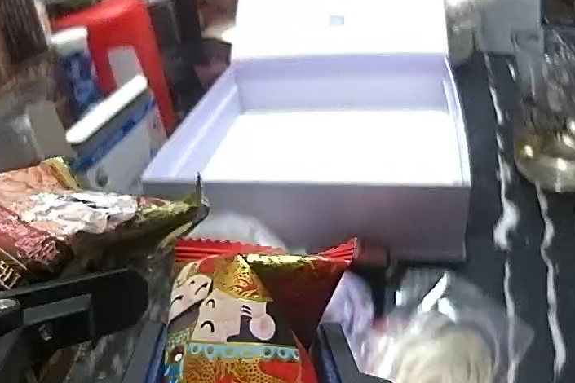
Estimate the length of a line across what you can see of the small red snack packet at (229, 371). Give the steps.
Real size ≈ 3.1 cm
Edges: (162, 368), (317, 377)
Size in the image = √((317 - 162)² + (377 - 368)²) = 155 px
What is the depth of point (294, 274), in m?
0.104
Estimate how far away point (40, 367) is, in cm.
12.9
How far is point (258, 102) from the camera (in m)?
0.525
